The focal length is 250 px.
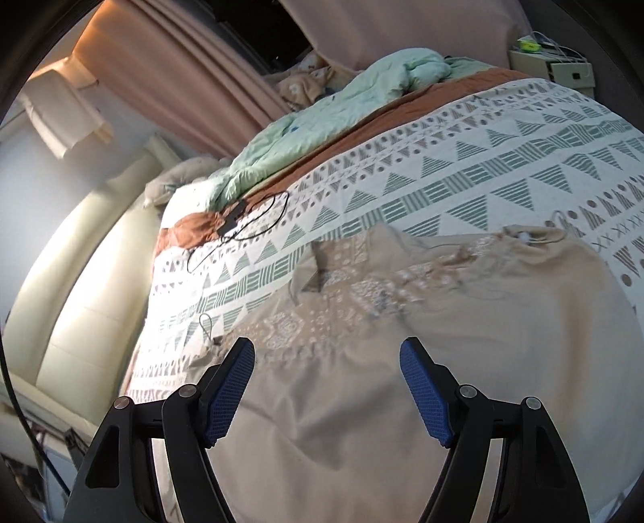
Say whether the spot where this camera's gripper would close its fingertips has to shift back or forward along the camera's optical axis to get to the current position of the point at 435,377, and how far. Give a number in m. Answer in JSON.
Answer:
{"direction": "back", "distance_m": 0.050}

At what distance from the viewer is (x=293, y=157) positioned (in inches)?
33.98

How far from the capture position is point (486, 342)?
0.19 meters

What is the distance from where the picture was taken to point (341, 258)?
39.1 centimetres

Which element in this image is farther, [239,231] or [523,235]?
[239,231]

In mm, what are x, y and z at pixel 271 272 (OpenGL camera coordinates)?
(-112, 9, -506)

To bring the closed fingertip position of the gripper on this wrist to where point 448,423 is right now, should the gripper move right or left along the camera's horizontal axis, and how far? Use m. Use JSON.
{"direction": "right", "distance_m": 0.036}

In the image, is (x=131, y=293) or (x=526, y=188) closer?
(x=526, y=188)

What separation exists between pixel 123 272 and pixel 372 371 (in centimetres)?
120.7

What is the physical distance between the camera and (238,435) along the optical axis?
11.03 inches

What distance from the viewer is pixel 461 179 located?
346 millimetres

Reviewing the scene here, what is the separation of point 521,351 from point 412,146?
0.48 m

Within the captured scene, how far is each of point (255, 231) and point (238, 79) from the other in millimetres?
1087

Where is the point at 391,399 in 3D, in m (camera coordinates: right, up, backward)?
(0.063, -0.118, -0.214)

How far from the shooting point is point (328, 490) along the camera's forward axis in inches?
6.99

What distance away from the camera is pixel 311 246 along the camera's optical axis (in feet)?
1.33

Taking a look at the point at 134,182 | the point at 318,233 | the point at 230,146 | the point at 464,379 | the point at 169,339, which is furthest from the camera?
the point at 230,146

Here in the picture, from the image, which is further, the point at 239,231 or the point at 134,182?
the point at 134,182

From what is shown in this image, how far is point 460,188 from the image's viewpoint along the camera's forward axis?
33.5cm

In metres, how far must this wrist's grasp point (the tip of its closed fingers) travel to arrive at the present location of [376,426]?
0.13

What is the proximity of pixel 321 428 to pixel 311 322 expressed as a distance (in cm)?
15.4

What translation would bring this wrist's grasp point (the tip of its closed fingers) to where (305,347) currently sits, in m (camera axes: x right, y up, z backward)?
(-0.028, -0.059, -0.196)

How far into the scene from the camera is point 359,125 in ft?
2.29

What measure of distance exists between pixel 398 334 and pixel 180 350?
554 mm

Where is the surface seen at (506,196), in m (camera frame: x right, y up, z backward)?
(0.261, 0.116, -0.275)

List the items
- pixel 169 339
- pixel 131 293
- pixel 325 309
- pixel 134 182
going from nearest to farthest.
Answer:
pixel 325 309, pixel 169 339, pixel 131 293, pixel 134 182

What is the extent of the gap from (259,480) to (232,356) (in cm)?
25.3
